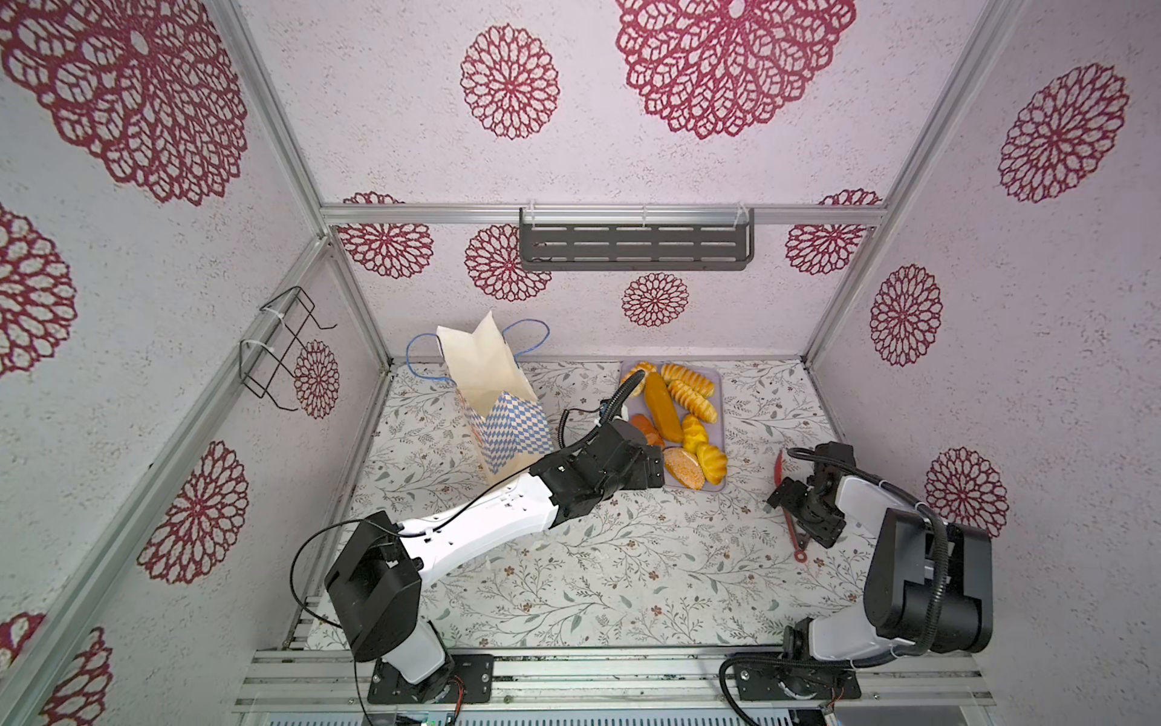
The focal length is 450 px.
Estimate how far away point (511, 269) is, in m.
1.076
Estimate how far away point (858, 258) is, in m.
1.033
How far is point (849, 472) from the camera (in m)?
0.671
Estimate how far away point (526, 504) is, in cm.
52.8
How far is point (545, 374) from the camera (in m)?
1.214
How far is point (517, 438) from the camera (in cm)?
90.0
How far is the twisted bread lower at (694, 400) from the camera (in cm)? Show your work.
Physical size ≈ 14.8 cm
Endpoints: (669, 381), (718, 420)
Size in the image = sqrt((718 - 669)^2 + (420 - 381)^2) = 63 px
Depth = focal length * physical size / size in the image = 450 * 14.8 / 63 = 105.7 cm
